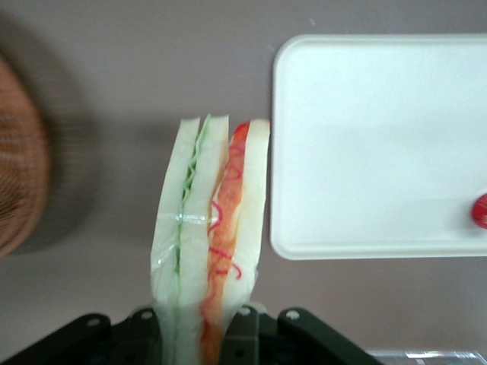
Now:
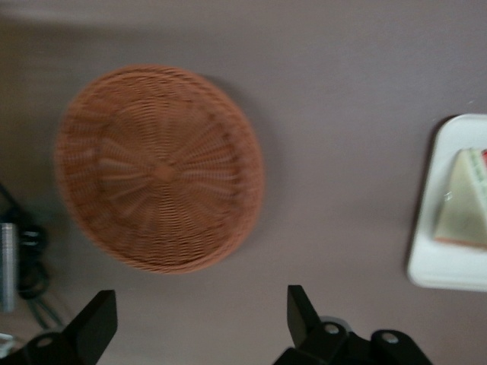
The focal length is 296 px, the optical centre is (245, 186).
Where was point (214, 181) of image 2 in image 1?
[5, 149]
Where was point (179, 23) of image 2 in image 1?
out of view
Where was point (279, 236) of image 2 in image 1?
[111, 214]
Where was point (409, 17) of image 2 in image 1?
out of view
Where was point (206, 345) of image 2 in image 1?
hidden
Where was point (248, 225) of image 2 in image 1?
[38, 201]
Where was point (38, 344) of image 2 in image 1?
on the gripper
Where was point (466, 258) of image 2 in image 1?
[334, 225]
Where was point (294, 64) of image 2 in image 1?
out of view
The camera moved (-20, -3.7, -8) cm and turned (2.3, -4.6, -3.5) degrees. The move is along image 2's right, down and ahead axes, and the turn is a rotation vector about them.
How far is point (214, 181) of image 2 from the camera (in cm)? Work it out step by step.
Match in image 1: (5, 149)
Lens distortion: small
Without the rotation = (5, 149) rotated by (-2.3, 4.6, 3.5) degrees = (45, 150)
Parallax in x = 45 - 214 = -169 px
Pixels from centre = 45 - 245 = -200 px
Depth = (focal length * move right - pixels from centre * move ahead) / parallax = (296 * (-20) - (-200) * (-8)) / (-169) = (-5920 - 1600) / (-169) = -7520 / (-169) = 44.5 cm
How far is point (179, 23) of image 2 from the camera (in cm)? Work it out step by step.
Match in image 1: out of view, so can't triangulate
Depth ≈ 39.7 cm
